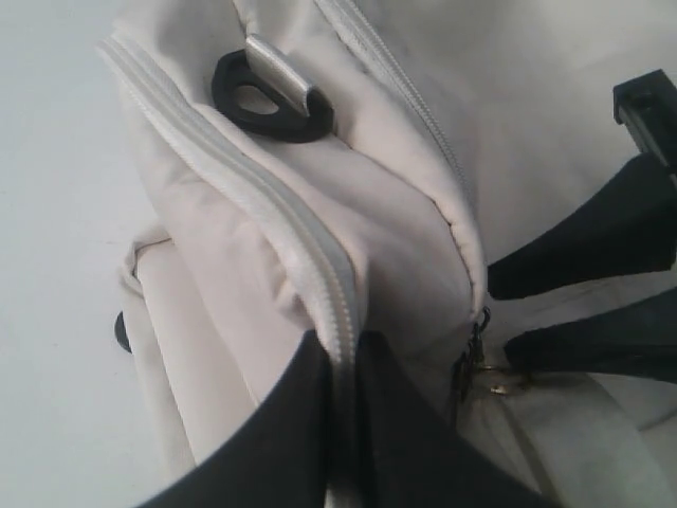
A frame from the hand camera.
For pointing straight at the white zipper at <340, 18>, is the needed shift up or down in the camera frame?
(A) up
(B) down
(A)
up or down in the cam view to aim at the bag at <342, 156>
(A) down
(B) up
(B)
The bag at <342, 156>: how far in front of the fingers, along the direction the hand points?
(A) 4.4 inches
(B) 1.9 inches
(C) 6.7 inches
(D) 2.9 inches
(B)
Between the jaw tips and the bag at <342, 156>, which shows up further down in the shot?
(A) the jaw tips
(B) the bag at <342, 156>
(A)
